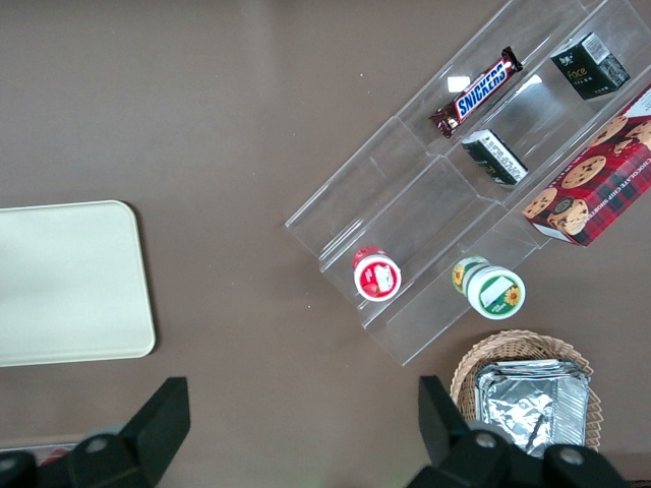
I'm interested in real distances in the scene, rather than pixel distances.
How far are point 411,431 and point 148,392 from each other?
0.446m

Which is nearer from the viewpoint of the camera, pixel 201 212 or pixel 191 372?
pixel 201 212

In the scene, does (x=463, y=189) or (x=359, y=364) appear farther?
(x=359, y=364)

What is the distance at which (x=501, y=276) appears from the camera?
38.5cm

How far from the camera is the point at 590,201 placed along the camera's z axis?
15.77 inches

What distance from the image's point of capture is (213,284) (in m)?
0.642

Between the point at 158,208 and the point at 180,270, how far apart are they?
10.2cm

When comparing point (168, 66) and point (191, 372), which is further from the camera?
point (191, 372)

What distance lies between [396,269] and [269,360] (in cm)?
33.2

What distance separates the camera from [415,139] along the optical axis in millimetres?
592

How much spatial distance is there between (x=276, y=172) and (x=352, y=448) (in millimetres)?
475

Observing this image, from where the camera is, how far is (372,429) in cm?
67.5

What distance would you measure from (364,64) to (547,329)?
0.493 meters

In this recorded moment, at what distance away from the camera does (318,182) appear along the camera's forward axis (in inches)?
23.93

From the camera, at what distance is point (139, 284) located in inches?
25.29

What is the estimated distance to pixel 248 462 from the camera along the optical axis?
692 millimetres

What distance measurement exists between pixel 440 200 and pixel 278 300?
0.297 metres

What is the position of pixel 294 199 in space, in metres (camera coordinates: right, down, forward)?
(-0.057, -0.063, 0.615)

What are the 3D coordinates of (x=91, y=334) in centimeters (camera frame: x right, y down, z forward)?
(-39.2, 15.3, 66.2)

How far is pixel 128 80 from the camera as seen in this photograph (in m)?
0.590

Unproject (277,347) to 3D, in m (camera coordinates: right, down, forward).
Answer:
(-0.089, 0.173, 0.656)
